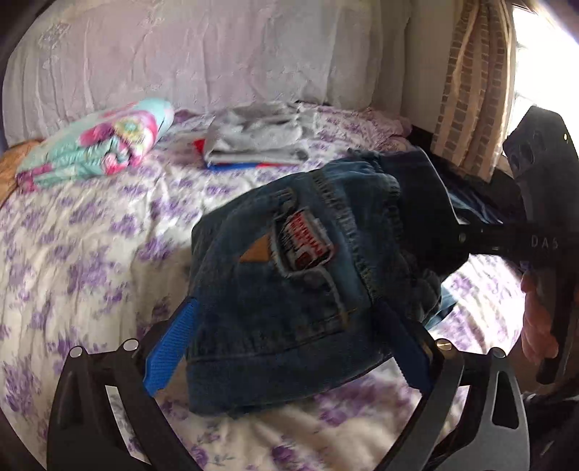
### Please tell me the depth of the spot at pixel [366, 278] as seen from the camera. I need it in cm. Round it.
11 cm

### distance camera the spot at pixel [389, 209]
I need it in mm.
126 mm

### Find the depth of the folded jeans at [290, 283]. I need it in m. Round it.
0.11 m

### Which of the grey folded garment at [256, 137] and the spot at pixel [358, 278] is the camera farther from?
the grey folded garment at [256, 137]

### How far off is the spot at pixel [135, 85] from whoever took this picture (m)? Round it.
0.52 m

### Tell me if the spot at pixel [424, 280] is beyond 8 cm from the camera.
yes

